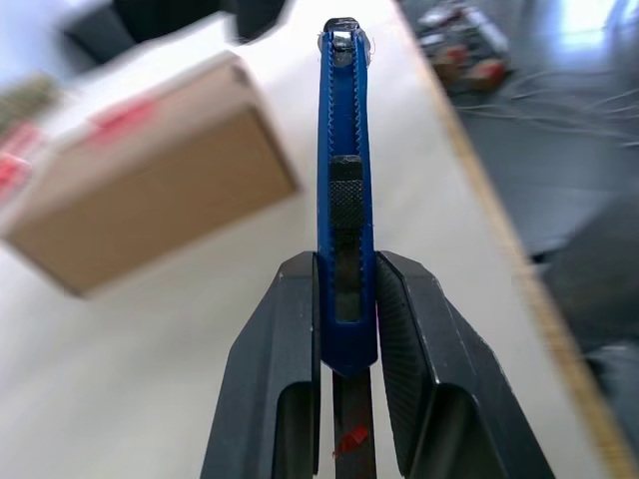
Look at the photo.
Prompt: Give the 3D distance separating the spot at x=536, y=285 and the spot at x=457, y=132.
[A] 2.6cm [B] 6.8cm [C] 11.0cm [D] 4.2cm
Response: [C] 11.0cm

Prompt: Depth of the spot at x=205, y=138 from the viewer?
[A] 41.9cm [B] 19.4cm
Response: [B] 19.4cm

Prompt: Which is at a greater distance from the camera, the spot at x=267, y=178 or the spot at x=536, y=285?
[A] the spot at x=267, y=178 [B] the spot at x=536, y=285
Response: [A] the spot at x=267, y=178

